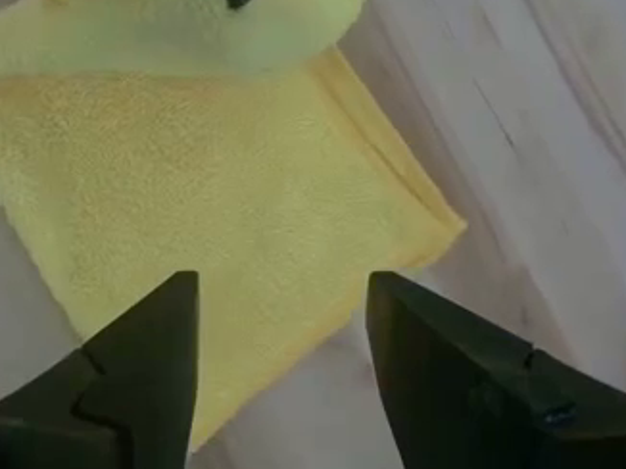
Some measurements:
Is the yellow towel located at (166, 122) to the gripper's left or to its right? left
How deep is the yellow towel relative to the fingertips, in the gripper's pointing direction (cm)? ~14.3 cm
